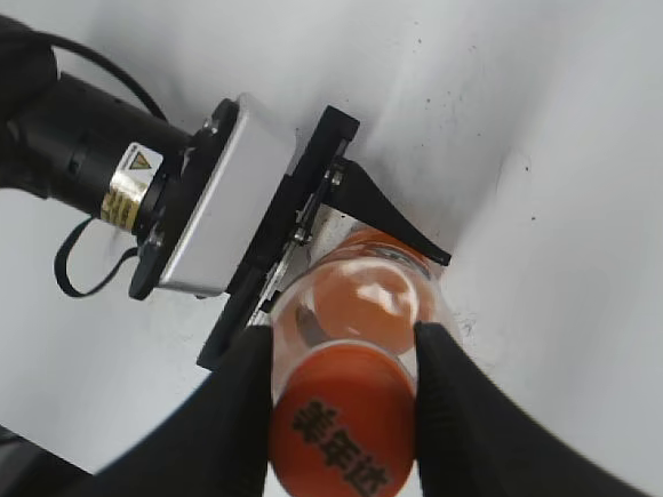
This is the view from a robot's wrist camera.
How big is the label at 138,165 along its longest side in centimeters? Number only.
3.9
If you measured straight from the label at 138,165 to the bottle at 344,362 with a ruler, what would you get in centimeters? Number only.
17.6
